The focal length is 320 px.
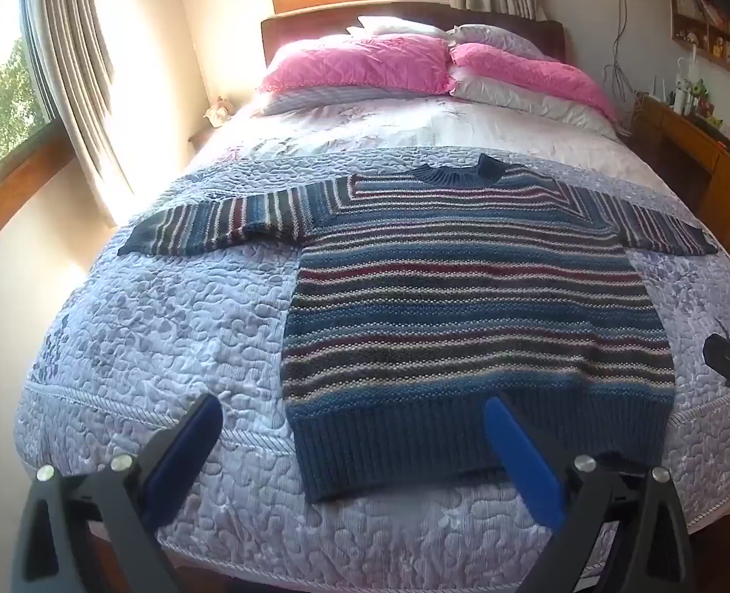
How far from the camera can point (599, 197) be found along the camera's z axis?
0.511 meters

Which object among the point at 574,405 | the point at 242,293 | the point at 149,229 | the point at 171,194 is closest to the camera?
the point at 574,405

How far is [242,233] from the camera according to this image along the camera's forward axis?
484mm

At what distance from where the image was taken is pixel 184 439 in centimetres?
7.8

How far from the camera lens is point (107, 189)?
2.915 ft

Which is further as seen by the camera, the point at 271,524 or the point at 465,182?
the point at 465,182

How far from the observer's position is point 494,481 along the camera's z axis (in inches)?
9.36

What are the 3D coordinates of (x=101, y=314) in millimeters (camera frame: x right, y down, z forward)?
(-407, 22, 368)

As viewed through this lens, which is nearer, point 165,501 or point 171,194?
point 165,501

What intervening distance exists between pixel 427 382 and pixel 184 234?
18.74 inches

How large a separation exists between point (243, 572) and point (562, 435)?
347 mm

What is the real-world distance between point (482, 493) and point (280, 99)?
3.971ft

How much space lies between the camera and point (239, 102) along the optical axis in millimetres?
1740

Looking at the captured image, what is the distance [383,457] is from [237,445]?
154mm

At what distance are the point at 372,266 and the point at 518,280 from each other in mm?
195

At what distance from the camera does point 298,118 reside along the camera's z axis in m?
0.897

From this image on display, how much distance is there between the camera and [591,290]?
357 mm

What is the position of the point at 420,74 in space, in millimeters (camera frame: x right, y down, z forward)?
(195, -762, 890)

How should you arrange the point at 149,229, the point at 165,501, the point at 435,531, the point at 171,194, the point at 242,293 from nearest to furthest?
the point at 165,501
the point at 435,531
the point at 242,293
the point at 149,229
the point at 171,194

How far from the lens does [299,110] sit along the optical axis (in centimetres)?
95.1

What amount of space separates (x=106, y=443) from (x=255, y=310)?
27.0 cm

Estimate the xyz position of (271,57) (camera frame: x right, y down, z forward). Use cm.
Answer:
(-53.7, -144.1, 145.4)

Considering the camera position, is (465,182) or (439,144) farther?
(439,144)
